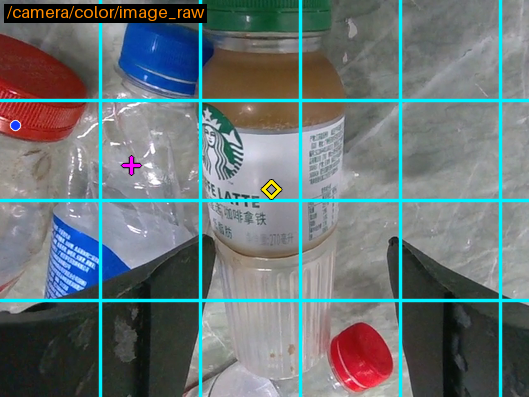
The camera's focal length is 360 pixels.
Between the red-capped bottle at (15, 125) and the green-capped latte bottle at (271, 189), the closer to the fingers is the green-capped latte bottle.
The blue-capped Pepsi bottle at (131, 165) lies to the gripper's left.
